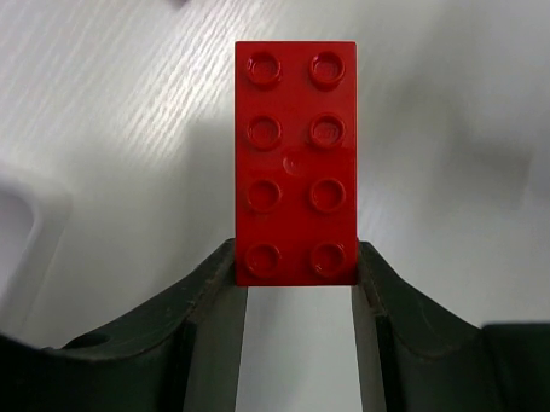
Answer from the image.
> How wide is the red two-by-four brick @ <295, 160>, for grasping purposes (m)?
0.032
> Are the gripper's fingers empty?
No, they are holding something between them.
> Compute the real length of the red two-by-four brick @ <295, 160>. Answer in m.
0.065
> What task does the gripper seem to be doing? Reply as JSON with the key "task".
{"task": "holding a toy brick above a pale surface, perhaps to move or place it"}
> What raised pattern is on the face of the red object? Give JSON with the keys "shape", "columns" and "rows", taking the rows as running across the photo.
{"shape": "round studs", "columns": 2, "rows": 4}
